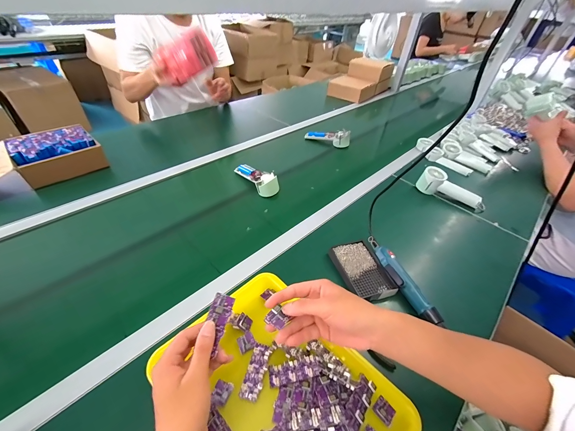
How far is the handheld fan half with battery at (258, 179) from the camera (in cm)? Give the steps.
Edge pixels: (241, 164), (274, 195)
Physical size ≈ 13.6 cm
Size in pixels = √((274 - 241)² + (195 - 164)²) = 45 px
Focal length ≈ 250 px
Distance = focal length · physical size / size in pixels = 250 · 13.6 / 45 = 75.6 cm
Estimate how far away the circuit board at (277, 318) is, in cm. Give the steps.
Edge pixels: (264, 321), (281, 306)
Physical size ≈ 3.0 cm
Size in pixels = √((281 - 264)² + (321 - 306)²) = 23 px
Distance = focal length · physical size / size in pixels = 250 · 3.0 / 23 = 32.6 cm
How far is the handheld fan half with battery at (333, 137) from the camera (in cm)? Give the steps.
Edge pixels: (304, 138), (350, 135)
Physical size ≈ 17.8 cm
Size in pixels = √((350 - 304)² + (138 - 135)²) = 46 px
Distance = focal length · physical size / size in pixels = 250 · 17.8 / 46 = 96.7 cm
